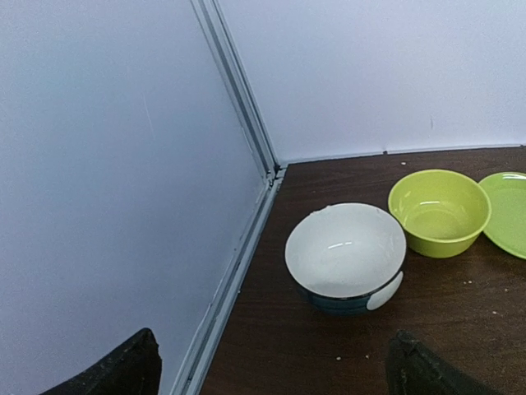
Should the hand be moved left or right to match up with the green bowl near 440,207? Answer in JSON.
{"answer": "right"}
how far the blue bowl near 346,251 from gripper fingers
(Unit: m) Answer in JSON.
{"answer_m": 0.205}
